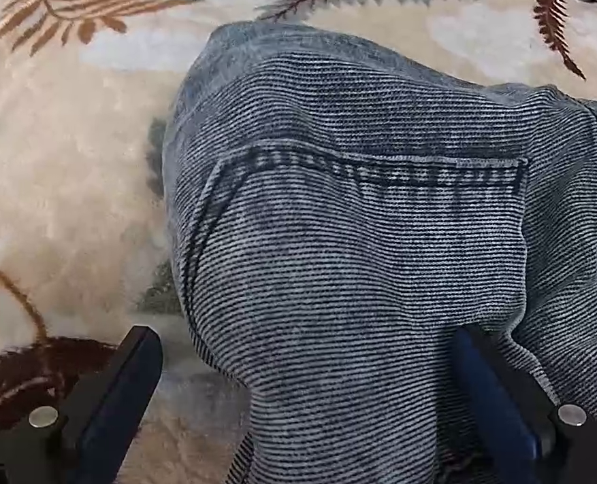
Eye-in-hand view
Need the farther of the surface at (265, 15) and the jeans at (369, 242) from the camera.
The surface at (265, 15)

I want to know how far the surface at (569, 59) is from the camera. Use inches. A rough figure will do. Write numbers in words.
Ten inches

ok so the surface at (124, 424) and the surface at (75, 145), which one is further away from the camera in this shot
The surface at (75, 145)

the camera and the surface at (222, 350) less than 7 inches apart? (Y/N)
Y

